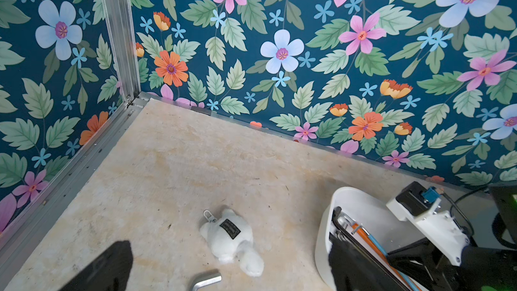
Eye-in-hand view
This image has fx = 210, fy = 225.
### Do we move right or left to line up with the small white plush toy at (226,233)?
left

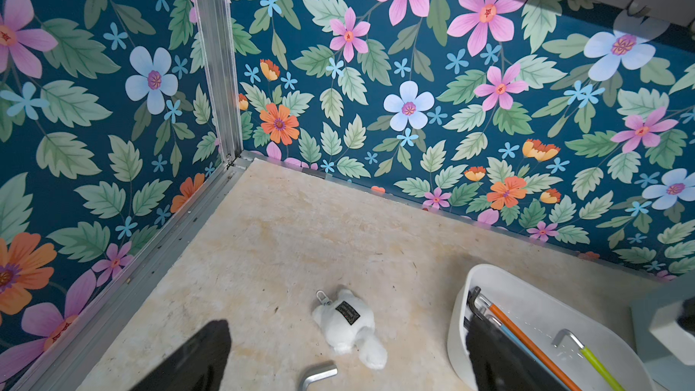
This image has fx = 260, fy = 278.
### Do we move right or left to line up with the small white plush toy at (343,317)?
left

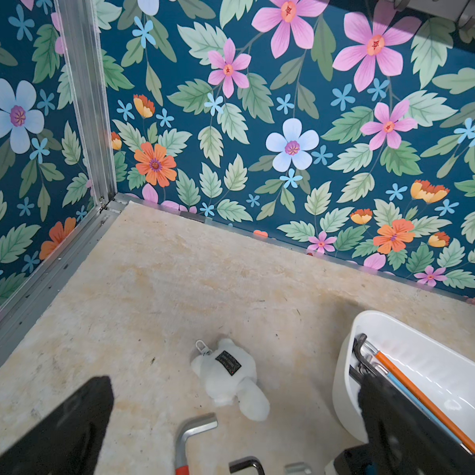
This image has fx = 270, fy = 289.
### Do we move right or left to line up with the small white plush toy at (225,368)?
left

